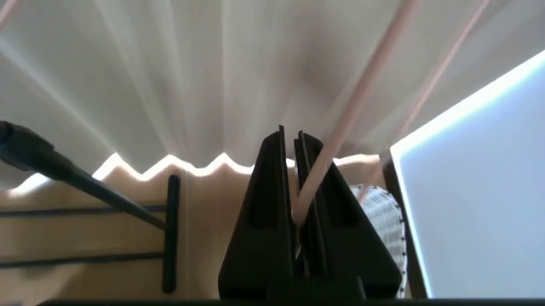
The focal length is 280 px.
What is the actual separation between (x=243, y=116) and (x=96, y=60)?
1.131 feet

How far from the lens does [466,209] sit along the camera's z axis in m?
0.848

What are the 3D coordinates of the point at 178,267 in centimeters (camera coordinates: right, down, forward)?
(-31.5, 38.7, 93.3)

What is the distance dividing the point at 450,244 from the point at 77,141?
117.4 cm

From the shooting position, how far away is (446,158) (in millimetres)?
899

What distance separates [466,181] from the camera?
0.841 m

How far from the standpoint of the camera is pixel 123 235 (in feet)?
2.993

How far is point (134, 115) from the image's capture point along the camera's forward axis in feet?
2.164

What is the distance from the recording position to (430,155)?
3.144 ft

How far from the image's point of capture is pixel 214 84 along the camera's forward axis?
581 mm

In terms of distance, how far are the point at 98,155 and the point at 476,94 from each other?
1106 millimetres

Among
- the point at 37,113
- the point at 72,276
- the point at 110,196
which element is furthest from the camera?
the point at 72,276

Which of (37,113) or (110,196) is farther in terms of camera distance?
(37,113)

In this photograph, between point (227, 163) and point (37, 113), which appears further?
point (227, 163)

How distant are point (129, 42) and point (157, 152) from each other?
514 millimetres

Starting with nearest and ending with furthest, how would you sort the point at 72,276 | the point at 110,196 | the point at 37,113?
the point at 110,196 → the point at 37,113 → the point at 72,276

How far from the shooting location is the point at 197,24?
16.48 inches

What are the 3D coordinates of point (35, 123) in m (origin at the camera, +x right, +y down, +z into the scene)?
(-0.514, -0.066, 0.592)

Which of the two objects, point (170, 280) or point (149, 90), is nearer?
point (149, 90)

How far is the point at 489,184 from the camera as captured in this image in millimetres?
776

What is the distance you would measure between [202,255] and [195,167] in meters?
0.313

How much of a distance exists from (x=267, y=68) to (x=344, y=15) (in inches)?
6.73

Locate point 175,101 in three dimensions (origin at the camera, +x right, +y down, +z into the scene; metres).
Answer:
(-0.217, -0.119, 0.628)
